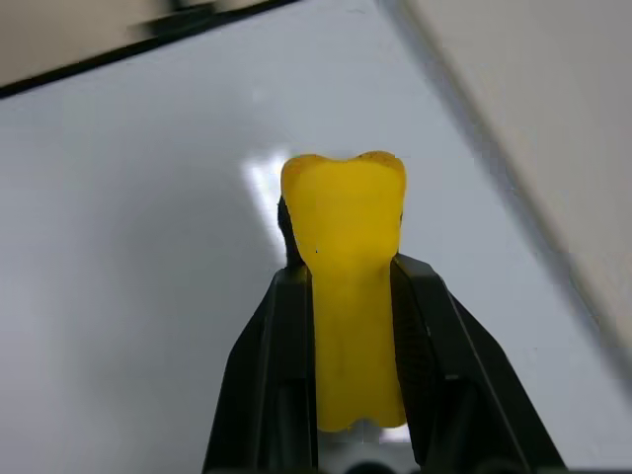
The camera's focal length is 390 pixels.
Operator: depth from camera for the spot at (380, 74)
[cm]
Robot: 13.5 cm.
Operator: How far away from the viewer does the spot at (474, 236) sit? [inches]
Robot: 4.8 in.
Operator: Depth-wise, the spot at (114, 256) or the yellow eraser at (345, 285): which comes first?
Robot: The yellow eraser at (345, 285).
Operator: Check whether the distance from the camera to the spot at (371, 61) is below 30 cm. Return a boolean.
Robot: True
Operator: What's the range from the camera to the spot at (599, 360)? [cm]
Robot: 11.7 cm.
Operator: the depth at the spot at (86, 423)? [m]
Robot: 0.105 m.
